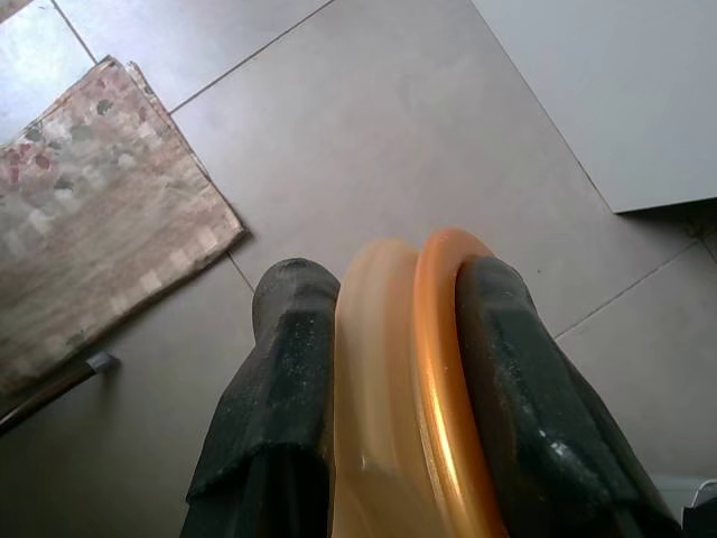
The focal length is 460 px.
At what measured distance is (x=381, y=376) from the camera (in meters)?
0.073

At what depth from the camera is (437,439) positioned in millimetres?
63

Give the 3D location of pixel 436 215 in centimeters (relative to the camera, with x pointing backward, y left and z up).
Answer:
(-65.6, -10.6, 7.5)

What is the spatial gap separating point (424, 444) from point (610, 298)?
0.696 meters

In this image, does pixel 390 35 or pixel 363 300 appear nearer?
pixel 363 300

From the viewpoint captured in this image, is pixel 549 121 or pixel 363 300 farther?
pixel 549 121

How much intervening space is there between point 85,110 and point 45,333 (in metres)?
0.322

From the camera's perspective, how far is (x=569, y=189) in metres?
0.655

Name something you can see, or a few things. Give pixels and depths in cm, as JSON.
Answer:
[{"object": "orange plate", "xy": [420, 380], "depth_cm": 6.9}]

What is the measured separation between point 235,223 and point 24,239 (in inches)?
11.85

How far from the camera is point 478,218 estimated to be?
25.85 inches

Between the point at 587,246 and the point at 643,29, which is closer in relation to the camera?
the point at 643,29

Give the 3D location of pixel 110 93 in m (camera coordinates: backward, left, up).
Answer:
(-0.641, 0.359, 0.248)

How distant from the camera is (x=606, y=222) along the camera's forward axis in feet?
2.158

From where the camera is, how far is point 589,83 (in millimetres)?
528

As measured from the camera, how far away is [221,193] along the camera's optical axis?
0.648m

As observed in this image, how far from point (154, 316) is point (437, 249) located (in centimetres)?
65.1

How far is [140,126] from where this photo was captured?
2.106ft
